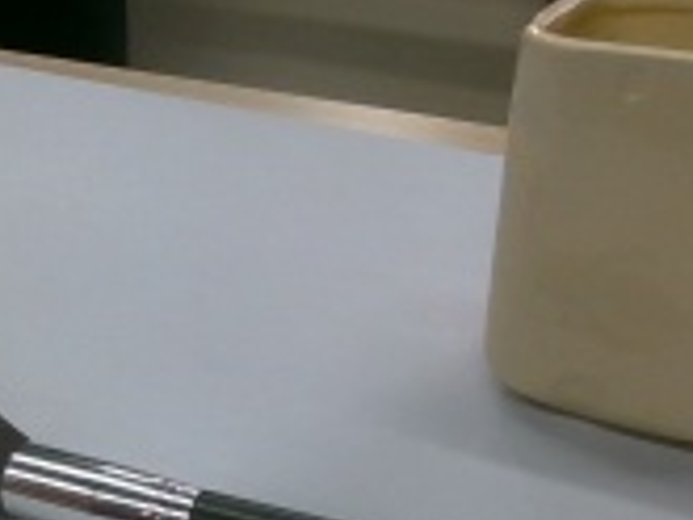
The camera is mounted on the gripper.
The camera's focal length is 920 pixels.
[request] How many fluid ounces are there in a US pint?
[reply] There are 16 US fluid ounces in a US pint.
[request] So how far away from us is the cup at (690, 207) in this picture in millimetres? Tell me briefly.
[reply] The cup at (690, 207) is at a depth of 231 mm.
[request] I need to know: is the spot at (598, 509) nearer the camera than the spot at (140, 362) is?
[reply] Yes
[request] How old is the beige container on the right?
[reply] Can't tell from the photo.
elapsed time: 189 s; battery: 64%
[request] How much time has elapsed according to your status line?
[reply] 189 seconds
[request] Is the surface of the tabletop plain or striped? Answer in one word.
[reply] Plain
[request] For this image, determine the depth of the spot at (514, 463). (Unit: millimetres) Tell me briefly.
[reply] The spot at (514, 463) appears at a camera distance of 256 mm.
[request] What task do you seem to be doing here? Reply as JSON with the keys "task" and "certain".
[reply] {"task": "possibly picking up the brush and putting it in the beige container", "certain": false}
